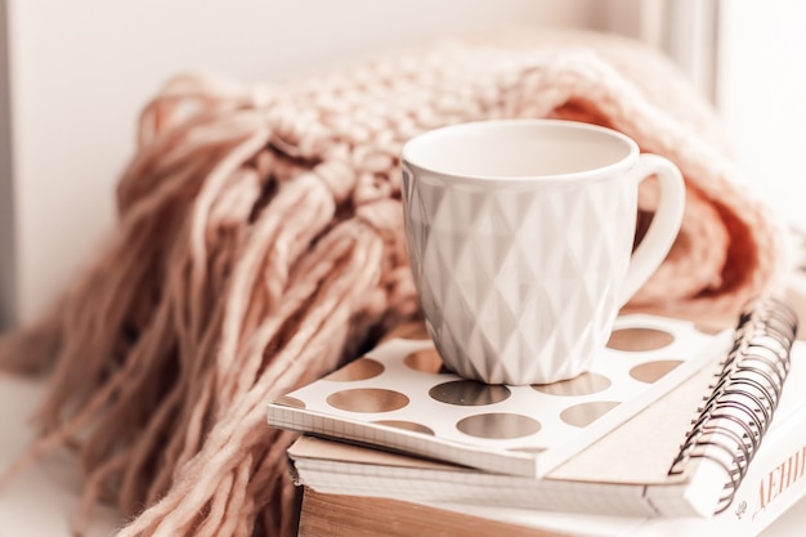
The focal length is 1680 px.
The image puts the white ceramic mug located at (531, 241) at a depth of 64 centimeters.
The estimated depth of the mug handle located at (658, 224) from the camera is 69 centimeters.
In camera coordinates, the metal spiral binding located at (744, 394) has a depth of 64 centimeters.
Between the spot at pixel (524, 210) and the spot at pixel (313, 228), the one more in the foreground is the spot at pixel (524, 210).
From where the picture was taken, the mug rim located at (522, 178) is about 63 centimeters away.
The distance between the lens and the spot at pixel (322, 354) is 70 centimeters.
The spot at pixel (519, 362) has a depth from the camera of 66 centimeters.
